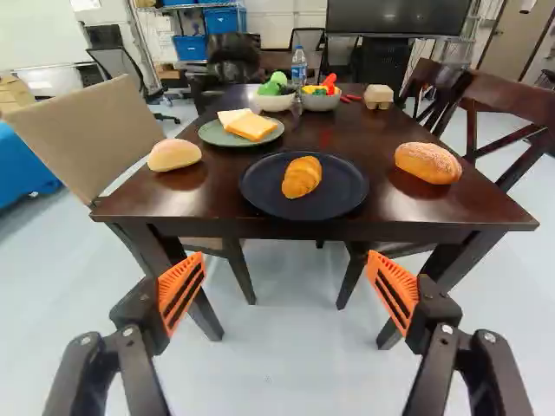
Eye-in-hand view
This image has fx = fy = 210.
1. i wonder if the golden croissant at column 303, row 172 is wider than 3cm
yep
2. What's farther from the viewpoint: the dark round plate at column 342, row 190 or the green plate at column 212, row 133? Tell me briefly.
It would be the green plate.
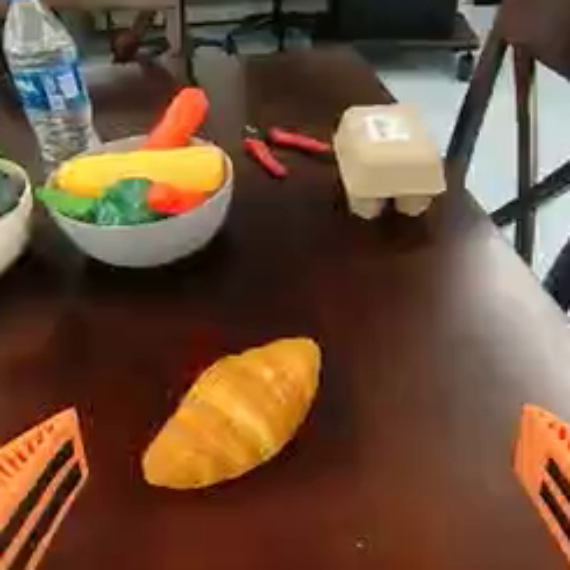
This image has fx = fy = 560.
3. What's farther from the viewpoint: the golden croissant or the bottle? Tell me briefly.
It would be the bottle.
